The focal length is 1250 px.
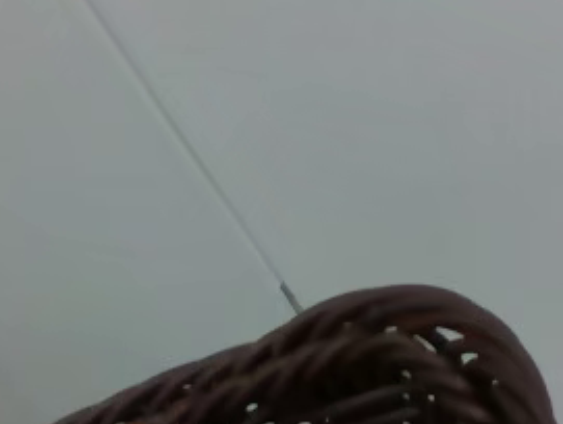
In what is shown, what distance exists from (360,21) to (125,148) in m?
0.241

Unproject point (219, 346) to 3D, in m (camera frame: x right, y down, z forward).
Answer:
(-0.041, 0.087, 0.811)

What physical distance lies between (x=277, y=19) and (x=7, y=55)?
0.252m

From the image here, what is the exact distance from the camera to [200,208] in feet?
2.355

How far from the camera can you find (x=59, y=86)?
743mm

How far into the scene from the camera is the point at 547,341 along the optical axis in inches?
22.66

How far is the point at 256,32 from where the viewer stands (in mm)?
583

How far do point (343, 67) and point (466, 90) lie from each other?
0.065 m

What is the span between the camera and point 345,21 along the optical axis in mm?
536

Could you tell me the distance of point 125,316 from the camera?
88.4 cm

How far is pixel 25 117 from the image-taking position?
2.617 ft

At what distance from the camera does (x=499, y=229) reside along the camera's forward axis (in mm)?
550

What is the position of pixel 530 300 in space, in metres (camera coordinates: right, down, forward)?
(0.113, 0.040, 0.565)

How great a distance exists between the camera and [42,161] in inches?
32.27

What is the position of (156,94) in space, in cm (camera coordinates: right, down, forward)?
(-6.6, -6.1, 67.3)
